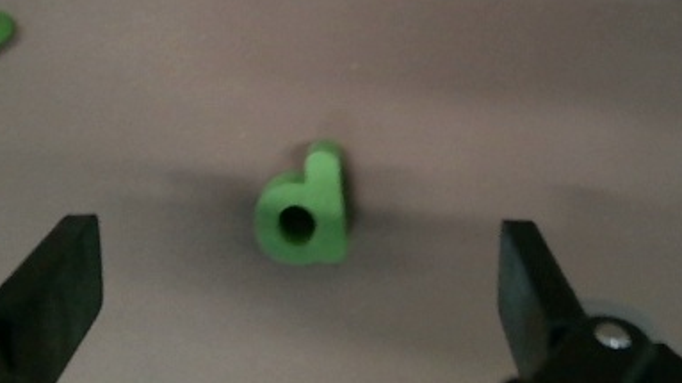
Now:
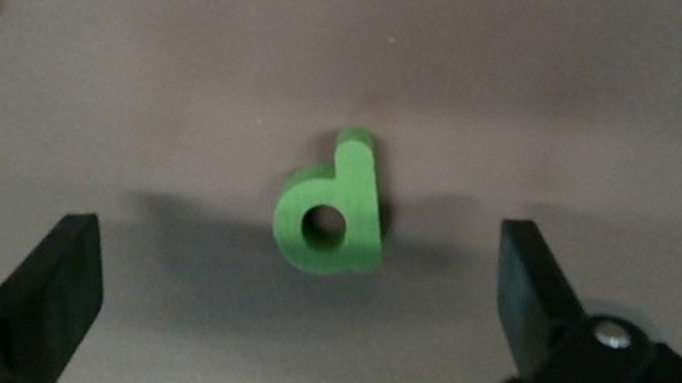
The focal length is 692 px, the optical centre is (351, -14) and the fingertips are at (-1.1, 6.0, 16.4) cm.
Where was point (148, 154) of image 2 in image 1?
[149, 158]
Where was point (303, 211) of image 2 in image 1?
[279, 210]
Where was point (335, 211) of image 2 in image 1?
[306, 210]
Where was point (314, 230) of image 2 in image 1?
[288, 225]
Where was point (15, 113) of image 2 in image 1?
[33, 124]
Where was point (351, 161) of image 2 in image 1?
[320, 168]
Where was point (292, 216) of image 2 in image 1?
[270, 215]
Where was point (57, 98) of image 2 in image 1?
[70, 112]
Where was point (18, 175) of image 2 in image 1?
[36, 177]
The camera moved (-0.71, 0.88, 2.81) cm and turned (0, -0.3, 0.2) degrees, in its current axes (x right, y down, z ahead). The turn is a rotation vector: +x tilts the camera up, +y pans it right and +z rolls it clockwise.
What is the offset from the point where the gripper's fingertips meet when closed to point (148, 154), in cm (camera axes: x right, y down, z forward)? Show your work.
Match in image 1: (149, 158)
Lens distortion: small
Corrected for the turn = (149, 158) rotated by (0, 0.3, -0.2) degrees = (154, 158)
Parallax in x = 154 - 148 = 6 px, too small to triangulate
Depth by eye ≈ 16.3 cm
Right of the camera = (x - centre x) * depth / focal length = (148 - 351) * 16.3 / 692 = -4.8 cm
Down from the camera = (y - centre y) * depth / focal length = (154 - (-14)) * 16.3 / 692 = 4.0 cm
Offset = (right, down, depth) - fingertips = (-4.8, 4.0, 16.3) - (-1.1, 6.0, 16.4) = (-3.7, -2.0, -0.1) cm
Would the fingertips close on that exact spot? no
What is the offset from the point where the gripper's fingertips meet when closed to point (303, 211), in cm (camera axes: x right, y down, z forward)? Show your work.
Match in image 1: (279, 210)
Lens distortion: small
Corrected for the turn = (279, 210) rotated by (0, 0.3, -0.2) degrees = (283, 210)
Parallax in x = 283 - 303 = -20 px
Pixels from centre = 283 - 351 = -68 px
Depth = (focal length * move right - pixels from centre * move ahead) / parallax = (692 * (-0.71) - (-68) * 2.81) / (-20) = (-491.32 - (-191.08)) / (-20) = -300.24 / (-20) = 15.0 cm
Right of the camera = (x - centre x) * depth / focal length = (303 - 351) * 15.0 / 692 = -1.0 cm
Down from the camera = (y - centre y) * depth / focal length = (211 - (-14)) * 15.0 / 692 = 4.9 cm
Offset = (right, down, depth) - fingertips = (-1.0, 4.9, 15.0) - (-1.1, 6.0, 16.4) = (0.1, -1.1, -1.4) cm
Would the fingertips close on that exact spot? maybe
